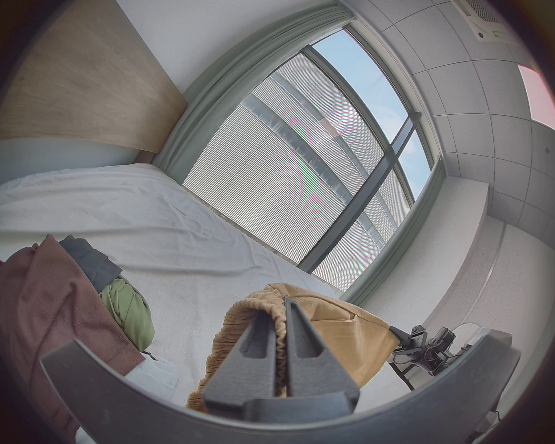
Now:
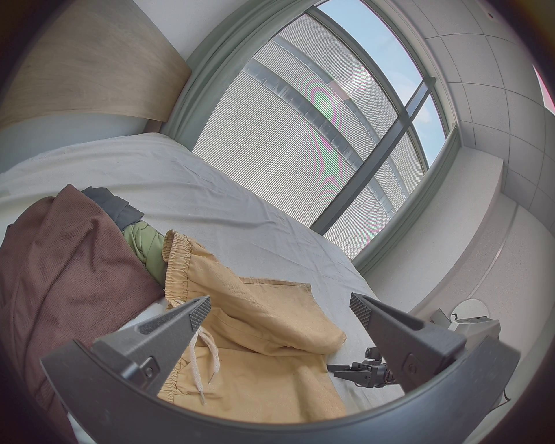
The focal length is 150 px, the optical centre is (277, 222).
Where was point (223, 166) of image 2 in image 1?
[213, 200]
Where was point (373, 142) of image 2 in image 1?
[361, 177]
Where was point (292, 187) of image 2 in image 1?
[281, 223]
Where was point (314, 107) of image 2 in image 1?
[305, 142]
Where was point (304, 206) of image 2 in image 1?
[294, 241]
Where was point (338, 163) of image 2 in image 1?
[327, 196]
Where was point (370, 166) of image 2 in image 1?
[360, 201]
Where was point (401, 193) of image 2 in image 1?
[390, 226]
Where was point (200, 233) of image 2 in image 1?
[180, 287]
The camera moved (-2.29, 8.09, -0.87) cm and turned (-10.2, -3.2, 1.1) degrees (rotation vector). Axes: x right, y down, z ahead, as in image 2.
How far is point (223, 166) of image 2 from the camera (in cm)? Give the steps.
Same point in image 1: (213, 200)
Lens distortion: small
With the camera's turn undone = (213, 200) rotated by (10.2, 3.2, -1.1) degrees = (220, 174)
Disparity in y = 174 - 166 = 8 px, too small to triangulate
Depth: about 110.3 cm
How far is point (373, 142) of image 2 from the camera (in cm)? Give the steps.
Same point in image 1: (361, 177)
Lens distortion: too large to triangulate
Depth: about 127.4 cm
